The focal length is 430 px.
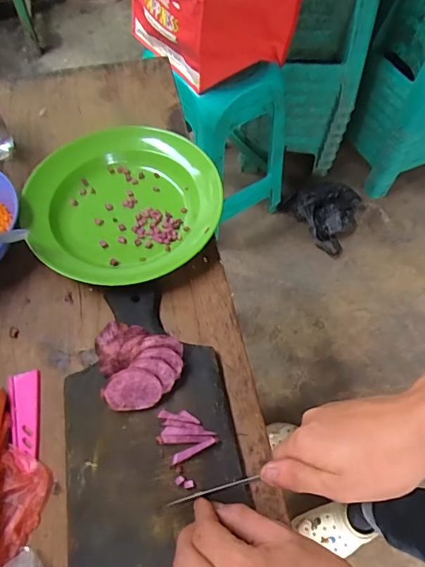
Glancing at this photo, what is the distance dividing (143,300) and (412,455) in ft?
0.892

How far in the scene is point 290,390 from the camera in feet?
4.059

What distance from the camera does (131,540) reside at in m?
0.325

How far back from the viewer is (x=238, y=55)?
111.0cm

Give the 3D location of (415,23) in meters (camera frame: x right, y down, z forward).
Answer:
(0.607, -0.777, 1.273)

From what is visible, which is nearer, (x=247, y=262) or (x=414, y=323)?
(x=414, y=323)

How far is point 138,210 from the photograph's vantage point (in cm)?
50.3

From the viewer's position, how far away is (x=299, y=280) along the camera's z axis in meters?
1.469

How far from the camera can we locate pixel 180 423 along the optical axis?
0.365m

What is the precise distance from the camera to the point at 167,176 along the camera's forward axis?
52.2 cm

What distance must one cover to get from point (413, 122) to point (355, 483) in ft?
4.714

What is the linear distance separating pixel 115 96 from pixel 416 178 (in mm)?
1512

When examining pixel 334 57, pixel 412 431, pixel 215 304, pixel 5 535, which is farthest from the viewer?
pixel 334 57

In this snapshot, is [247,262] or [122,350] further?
[247,262]

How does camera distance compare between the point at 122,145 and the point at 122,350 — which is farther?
the point at 122,145

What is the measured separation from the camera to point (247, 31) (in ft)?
3.384

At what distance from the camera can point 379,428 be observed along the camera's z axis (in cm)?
28.4

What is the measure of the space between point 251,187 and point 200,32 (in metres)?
0.588

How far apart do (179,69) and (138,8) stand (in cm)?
21.9

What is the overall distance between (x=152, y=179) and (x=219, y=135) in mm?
747

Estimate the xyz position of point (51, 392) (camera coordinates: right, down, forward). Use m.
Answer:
(-0.151, 0.102, 0.401)

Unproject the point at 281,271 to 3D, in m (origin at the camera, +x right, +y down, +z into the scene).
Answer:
(0.244, -0.043, 1.499)

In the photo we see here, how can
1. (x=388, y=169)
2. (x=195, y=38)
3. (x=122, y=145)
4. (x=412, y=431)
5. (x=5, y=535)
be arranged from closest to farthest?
1. (x=412, y=431)
2. (x=5, y=535)
3. (x=122, y=145)
4. (x=195, y=38)
5. (x=388, y=169)
